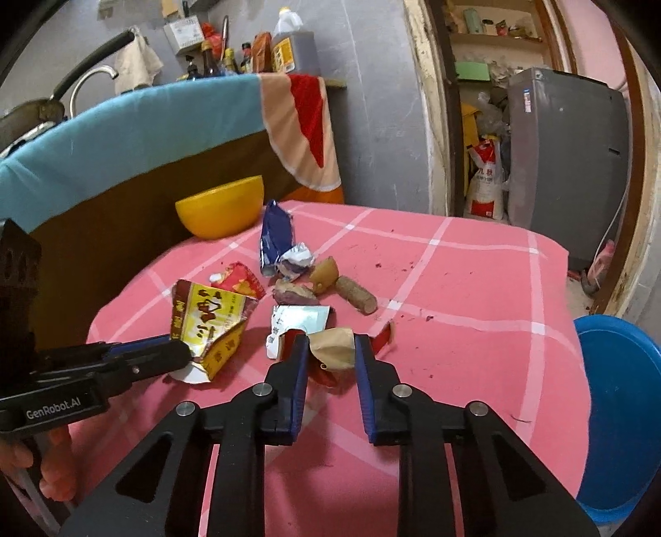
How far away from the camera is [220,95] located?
29.5 cm

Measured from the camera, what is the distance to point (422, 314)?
0.550 feet

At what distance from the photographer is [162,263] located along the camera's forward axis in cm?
27.8

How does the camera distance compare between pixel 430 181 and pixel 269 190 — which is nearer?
pixel 269 190

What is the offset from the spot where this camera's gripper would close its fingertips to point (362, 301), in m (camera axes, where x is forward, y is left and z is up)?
(0.050, -0.024, 0.018)

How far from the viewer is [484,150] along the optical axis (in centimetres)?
112.8

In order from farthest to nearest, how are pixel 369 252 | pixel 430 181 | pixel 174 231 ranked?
pixel 430 181
pixel 174 231
pixel 369 252

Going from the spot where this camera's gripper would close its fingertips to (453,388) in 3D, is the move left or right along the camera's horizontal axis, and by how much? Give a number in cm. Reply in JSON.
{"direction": "right", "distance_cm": 6.5}

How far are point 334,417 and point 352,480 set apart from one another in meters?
0.04

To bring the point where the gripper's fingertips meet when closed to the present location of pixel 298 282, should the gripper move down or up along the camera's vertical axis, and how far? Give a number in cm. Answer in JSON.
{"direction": "up", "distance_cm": 3.0}

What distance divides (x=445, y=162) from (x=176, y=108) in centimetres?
62.8

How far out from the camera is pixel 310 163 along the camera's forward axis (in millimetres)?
522

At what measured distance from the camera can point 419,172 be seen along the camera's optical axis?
0.61m

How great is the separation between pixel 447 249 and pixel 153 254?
1.301ft

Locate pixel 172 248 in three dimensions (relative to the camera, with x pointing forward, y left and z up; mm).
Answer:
(332, 234, 40)

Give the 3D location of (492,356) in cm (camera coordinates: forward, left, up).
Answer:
(11.8, -9.4, -4.6)

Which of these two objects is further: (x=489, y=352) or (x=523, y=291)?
(x=523, y=291)

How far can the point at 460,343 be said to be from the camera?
5.36 inches

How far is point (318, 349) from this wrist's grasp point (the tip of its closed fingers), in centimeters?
1.5

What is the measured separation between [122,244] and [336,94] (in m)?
0.64

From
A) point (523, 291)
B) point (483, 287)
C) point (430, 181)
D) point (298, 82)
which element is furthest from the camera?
point (430, 181)

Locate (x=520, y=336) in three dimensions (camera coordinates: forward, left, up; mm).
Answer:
(117, -116, -37)

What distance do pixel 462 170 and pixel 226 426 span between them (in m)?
1.58

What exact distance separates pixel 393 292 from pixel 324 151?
1.492ft

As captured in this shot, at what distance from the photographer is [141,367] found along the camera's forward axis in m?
0.11

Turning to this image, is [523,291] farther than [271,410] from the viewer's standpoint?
Yes

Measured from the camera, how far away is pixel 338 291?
20.4 cm
